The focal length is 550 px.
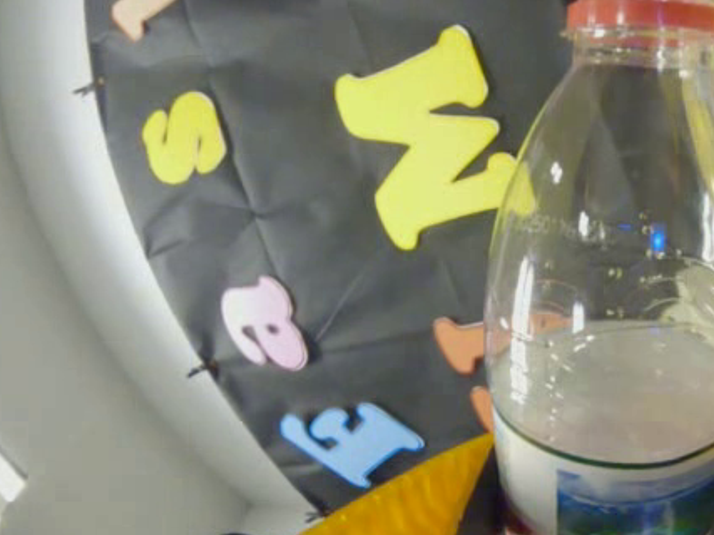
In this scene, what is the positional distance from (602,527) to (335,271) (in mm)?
934

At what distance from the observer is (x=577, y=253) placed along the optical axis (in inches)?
3.24

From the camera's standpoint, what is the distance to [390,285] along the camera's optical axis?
975mm

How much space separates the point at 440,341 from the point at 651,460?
0.90 metres

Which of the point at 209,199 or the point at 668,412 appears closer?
the point at 668,412

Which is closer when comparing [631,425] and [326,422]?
[631,425]

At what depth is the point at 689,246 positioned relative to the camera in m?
0.07

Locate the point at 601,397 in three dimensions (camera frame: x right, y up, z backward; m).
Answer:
(0.040, -0.027, -0.085)

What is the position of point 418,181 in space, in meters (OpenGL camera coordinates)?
(0.097, 0.157, -0.869)

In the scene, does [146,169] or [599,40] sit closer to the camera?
[599,40]

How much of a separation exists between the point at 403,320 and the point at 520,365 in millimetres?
902

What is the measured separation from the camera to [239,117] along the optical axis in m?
1.00

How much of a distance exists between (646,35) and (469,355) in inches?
36.28

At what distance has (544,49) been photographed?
693 millimetres

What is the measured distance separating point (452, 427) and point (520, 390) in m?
1.03

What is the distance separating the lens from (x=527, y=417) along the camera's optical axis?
0.317ft

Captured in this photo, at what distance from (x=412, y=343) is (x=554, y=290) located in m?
0.94

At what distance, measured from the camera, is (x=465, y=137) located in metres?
0.80

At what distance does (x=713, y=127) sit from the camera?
0.07 metres

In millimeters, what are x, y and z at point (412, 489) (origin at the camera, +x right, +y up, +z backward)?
(8, -56, -115)

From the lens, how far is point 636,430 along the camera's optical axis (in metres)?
0.08
